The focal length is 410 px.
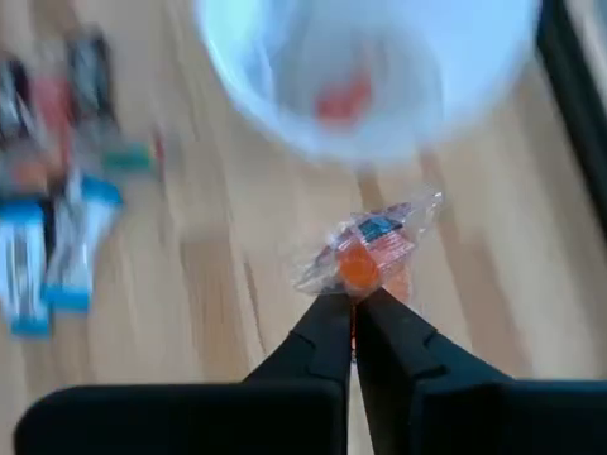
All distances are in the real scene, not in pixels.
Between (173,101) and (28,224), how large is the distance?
0.444ft

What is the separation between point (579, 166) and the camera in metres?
0.260

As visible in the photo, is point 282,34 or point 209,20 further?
point 282,34

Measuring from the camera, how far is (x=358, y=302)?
0.297 ft

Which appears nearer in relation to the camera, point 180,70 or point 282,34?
point 282,34

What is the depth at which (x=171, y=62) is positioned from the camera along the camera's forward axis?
0.316m

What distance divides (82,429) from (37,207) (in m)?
0.314

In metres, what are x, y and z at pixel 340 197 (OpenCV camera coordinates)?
(0.026, -0.020, 0.283)

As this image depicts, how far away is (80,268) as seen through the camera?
285 mm

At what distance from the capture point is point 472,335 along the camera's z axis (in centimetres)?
25.9

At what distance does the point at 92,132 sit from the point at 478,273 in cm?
29.5

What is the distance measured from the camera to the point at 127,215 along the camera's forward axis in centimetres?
30.6

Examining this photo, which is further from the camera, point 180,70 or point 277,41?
point 180,70

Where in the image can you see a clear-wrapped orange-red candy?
(363, 250)

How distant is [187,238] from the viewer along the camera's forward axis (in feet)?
0.974

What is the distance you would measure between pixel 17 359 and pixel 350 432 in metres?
0.248

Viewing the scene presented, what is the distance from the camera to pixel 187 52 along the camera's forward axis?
1.034ft

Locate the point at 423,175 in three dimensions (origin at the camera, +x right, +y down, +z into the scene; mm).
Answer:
(82, -36, 276)
